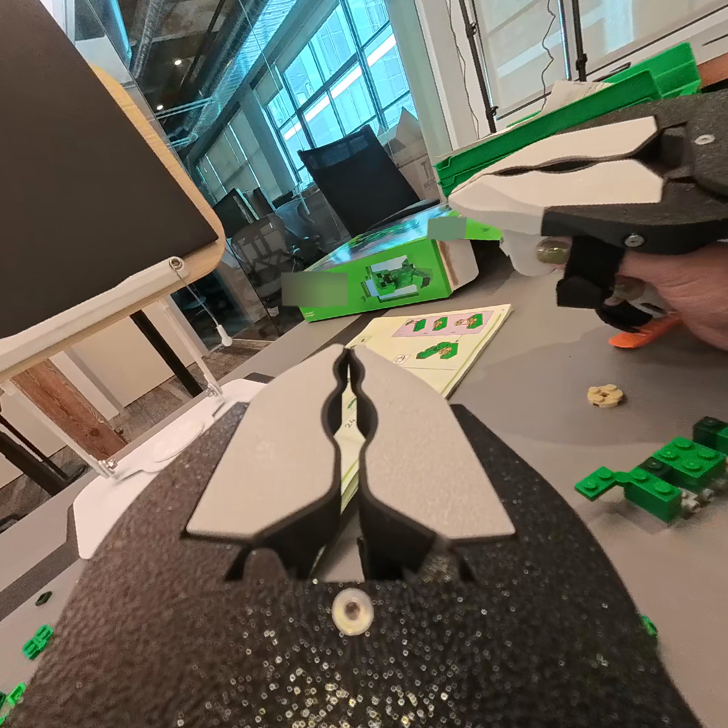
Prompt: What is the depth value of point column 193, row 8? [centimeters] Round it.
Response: 348cm

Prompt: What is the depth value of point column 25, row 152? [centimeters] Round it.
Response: 29cm

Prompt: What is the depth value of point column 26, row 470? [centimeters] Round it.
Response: 139cm

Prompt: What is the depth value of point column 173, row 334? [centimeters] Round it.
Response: 341cm

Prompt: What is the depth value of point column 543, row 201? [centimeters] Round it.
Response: 16cm

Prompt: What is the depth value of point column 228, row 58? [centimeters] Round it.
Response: 423cm

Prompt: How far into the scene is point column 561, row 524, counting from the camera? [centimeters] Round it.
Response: 7cm

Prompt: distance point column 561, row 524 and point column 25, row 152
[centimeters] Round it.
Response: 45cm

